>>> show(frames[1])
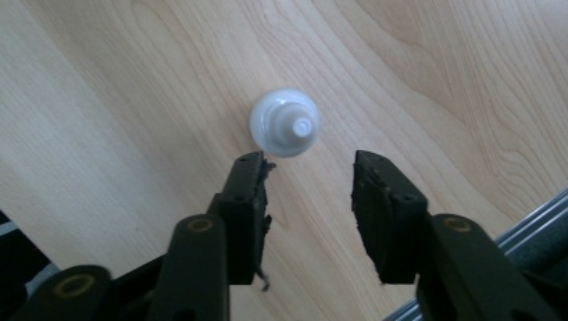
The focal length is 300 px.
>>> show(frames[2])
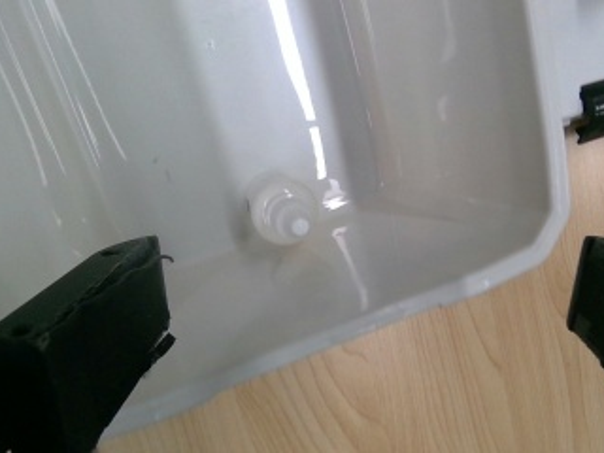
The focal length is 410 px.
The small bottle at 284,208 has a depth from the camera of 0.24 m.
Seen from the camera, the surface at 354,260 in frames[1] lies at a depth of 0.20 m.
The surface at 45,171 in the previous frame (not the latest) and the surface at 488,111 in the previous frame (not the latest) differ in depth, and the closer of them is the surface at 45,171 in the previous frame (not the latest).
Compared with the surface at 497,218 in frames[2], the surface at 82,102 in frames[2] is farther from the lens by 0.06 m.
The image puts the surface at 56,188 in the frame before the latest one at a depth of 0.17 m.
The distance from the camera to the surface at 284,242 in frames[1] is 0.19 m.
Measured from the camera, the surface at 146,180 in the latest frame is 0.22 m away.
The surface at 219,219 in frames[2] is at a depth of 0.23 m.
